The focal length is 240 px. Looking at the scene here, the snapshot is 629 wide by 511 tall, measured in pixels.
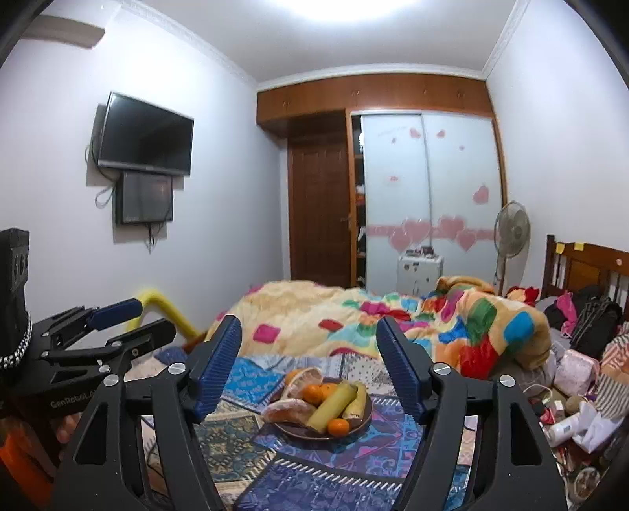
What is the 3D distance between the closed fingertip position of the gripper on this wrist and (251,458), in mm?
316

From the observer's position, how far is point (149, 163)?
43.80 inches

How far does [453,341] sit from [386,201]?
1690 mm

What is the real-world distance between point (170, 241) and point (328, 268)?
193.2cm

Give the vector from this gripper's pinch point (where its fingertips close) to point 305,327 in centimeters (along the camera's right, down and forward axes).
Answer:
(-0.9, 19.7, 70.1)

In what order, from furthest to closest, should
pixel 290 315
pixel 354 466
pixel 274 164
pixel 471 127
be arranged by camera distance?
pixel 274 164 → pixel 471 127 → pixel 290 315 → pixel 354 466

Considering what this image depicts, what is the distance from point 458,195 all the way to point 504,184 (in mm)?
532

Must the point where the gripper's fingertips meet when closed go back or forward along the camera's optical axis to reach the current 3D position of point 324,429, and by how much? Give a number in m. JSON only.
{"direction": "forward", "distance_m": 0.187}

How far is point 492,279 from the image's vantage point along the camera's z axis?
178.8 cm

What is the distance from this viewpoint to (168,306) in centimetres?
135.0

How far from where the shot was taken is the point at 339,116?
2.211m

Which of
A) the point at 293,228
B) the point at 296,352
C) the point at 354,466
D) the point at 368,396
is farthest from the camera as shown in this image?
the point at 293,228

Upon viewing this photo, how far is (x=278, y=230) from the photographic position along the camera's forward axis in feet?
9.989

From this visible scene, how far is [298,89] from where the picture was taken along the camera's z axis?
7.037 ft

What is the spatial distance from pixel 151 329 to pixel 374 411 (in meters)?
0.417

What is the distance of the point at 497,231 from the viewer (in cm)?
133.3

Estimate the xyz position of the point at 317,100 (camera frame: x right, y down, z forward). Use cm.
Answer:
(10.2, -164.9, 210.4)

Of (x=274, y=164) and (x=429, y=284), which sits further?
(x=274, y=164)

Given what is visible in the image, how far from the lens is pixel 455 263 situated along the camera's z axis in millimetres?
1924

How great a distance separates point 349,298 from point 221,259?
49.02 inches

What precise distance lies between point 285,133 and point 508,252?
8.843ft

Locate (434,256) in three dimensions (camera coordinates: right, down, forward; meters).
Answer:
(1.011, -0.031, 1.759)

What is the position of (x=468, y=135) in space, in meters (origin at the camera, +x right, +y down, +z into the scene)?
(1.516, -1.185, 1.701)

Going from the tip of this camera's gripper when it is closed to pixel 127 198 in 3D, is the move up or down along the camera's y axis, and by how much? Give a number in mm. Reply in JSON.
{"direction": "up", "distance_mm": 370}

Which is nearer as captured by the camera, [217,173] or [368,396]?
[368,396]

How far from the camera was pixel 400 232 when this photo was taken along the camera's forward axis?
209.8 centimetres

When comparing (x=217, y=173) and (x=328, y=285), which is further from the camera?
(x=328, y=285)
